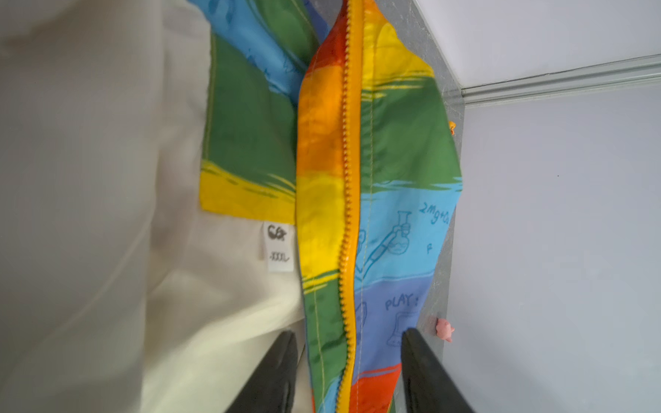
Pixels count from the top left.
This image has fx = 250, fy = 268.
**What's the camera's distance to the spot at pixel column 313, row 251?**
0.124 m

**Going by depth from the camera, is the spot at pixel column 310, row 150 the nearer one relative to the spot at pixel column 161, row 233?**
no

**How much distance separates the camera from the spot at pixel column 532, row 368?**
0.515 m

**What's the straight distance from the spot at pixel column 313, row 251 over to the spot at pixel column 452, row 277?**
0.582 m

